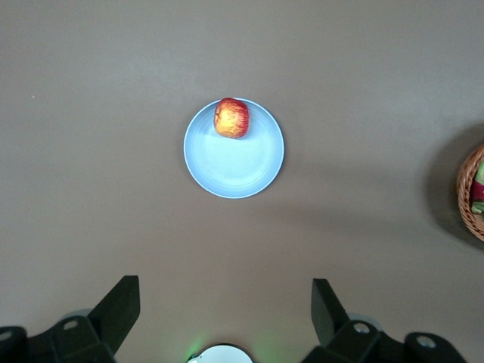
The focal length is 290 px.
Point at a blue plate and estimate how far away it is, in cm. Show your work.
Position in the image: (234, 168)
Endpoints: (184, 152), (282, 144)
Size in pixels = √((282 − 184)² + (152 − 144)²) = 98 px
True size ≈ 20.1 cm
Depth = focal length × true size ÷ size in pixels = 290 × 20.1 ÷ 98 = 59.5 cm
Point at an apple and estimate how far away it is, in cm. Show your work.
Position in the image: (231, 119)
Endpoints: (231, 98), (231, 138)
Size in pixels = 138 − 98 = 40 px
True size ≈ 7.2 cm
Depth = focal length × true size ÷ size in pixels = 290 × 7.2 ÷ 40 = 52.2 cm
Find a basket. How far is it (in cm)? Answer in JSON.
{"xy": [473, 221], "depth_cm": 55.6}
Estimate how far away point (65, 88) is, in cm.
60.4
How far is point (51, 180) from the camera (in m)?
0.646
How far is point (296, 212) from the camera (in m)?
0.635
